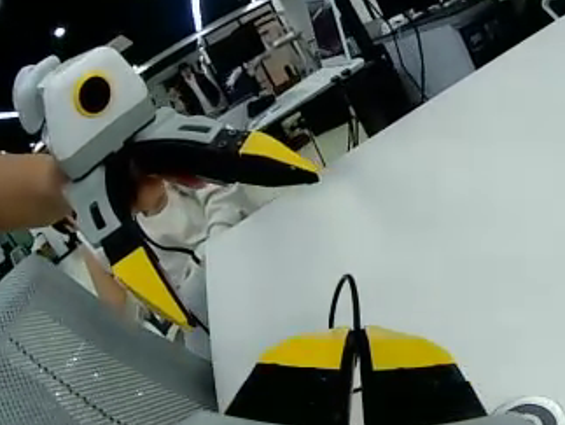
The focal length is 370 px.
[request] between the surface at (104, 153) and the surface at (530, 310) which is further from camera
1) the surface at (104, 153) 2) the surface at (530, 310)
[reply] 1)
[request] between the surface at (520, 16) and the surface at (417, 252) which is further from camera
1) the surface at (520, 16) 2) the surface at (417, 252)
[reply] 1)
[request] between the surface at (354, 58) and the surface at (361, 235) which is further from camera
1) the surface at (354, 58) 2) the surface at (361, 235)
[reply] 1)
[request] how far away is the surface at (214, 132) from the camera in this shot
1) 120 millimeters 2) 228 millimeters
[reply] 2)
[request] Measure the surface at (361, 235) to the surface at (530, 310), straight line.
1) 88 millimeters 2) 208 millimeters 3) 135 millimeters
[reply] 2)
